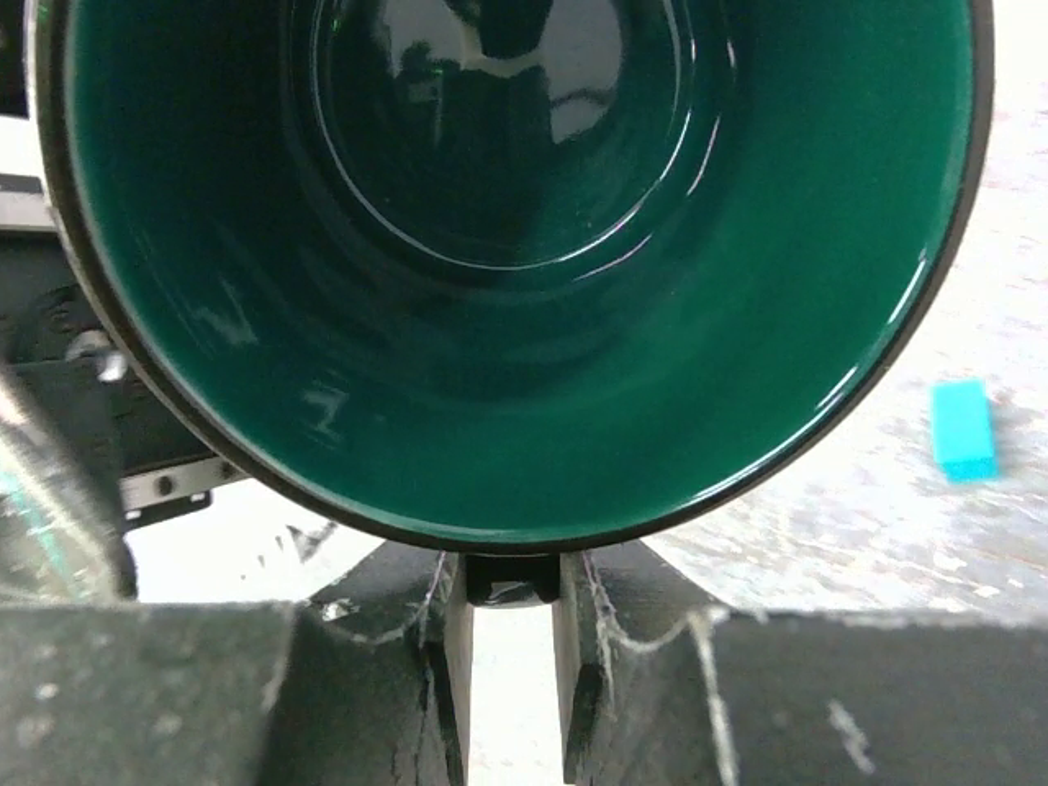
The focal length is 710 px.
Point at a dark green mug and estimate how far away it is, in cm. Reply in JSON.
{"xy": [510, 249], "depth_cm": 14.0}
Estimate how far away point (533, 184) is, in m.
0.139
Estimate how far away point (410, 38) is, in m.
0.129
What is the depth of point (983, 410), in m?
0.374
